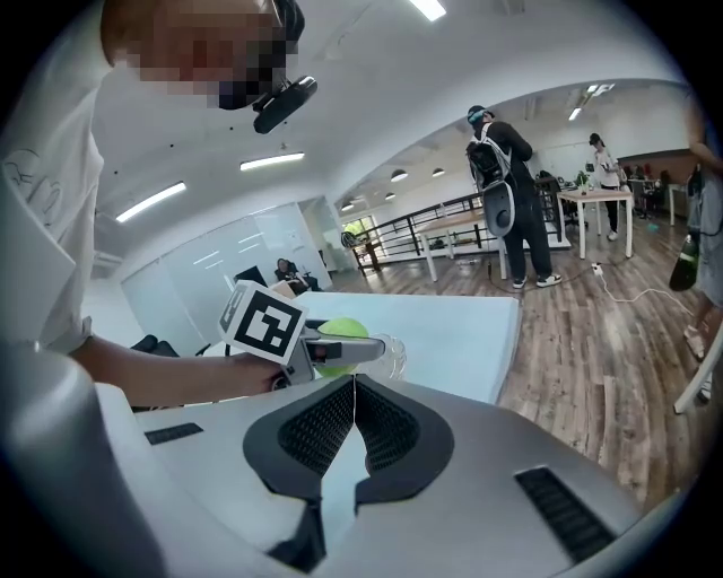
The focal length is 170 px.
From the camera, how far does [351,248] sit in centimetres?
355.7

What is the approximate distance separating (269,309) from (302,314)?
0.034m

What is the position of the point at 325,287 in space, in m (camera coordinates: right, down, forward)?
(-0.865, -0.095, 4.158)

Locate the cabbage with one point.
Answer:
(336, 332)

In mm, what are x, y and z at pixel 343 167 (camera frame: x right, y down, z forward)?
(-388, -2827, 3400)

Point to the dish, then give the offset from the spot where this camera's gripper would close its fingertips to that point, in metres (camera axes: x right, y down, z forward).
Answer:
(390, 353), offset (0.061, 0.064, 0.198)

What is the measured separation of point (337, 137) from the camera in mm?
2987

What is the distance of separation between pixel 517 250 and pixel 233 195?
15.528 ft

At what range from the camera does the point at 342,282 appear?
4.161m

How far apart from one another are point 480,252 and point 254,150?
4.589 meters

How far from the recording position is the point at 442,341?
0.308 metres

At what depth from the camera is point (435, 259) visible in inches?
121.25

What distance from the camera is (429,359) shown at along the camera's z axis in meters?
0.280

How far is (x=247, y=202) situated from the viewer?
3.017m

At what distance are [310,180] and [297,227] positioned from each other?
51.10 inches

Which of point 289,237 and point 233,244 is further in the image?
point 289,237

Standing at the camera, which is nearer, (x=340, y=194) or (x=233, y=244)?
(x=233, y=244)

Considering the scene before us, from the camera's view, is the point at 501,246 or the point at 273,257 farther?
the point at 273,257

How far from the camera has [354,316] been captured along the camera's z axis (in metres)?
0.557
